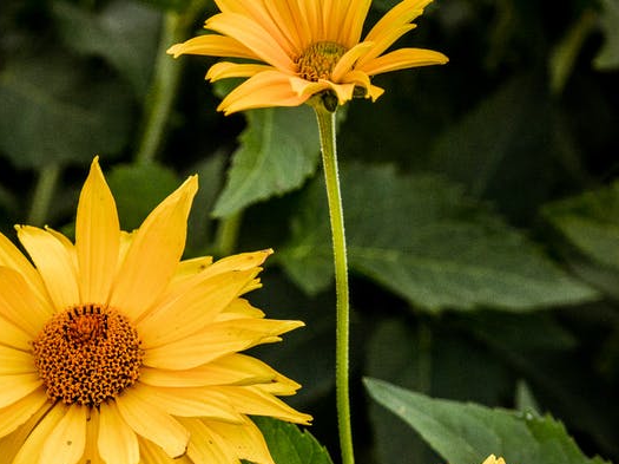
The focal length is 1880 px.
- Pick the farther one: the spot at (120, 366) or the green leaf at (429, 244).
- The green leaf at (429, 244) lies farther out.
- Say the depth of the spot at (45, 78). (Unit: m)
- The depth is 0.449 m.
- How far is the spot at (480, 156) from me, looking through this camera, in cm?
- About 43.9 cm from the camera.
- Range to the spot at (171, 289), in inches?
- It's roughly 11.3 in from the lens.
